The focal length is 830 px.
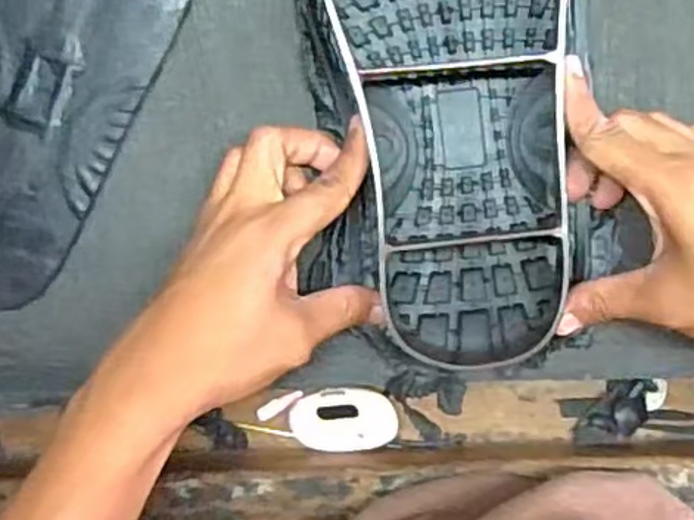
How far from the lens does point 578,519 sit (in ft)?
1.35

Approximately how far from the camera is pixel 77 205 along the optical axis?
442 mm

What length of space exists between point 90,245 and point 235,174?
100 mm

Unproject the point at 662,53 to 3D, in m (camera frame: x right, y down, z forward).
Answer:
(0.158, -0.104, 0.406)

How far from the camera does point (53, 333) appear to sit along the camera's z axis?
459mm

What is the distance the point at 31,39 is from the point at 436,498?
0.32 m

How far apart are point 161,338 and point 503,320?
170mm

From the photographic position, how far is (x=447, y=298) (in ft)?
1.41

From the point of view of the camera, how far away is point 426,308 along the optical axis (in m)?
0.43

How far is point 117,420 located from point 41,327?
0.12m

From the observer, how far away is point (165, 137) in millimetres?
440

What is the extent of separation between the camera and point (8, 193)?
0.44m

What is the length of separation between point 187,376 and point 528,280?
175mm

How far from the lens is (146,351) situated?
376 millimetres

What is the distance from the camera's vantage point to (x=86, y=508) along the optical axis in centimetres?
36.2

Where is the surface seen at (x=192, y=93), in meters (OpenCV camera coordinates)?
(-0.081, -0.088, 0.437)

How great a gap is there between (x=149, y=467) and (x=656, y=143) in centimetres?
27.0

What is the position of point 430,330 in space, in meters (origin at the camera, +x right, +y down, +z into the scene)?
(0.044, 0.036, 0.433)
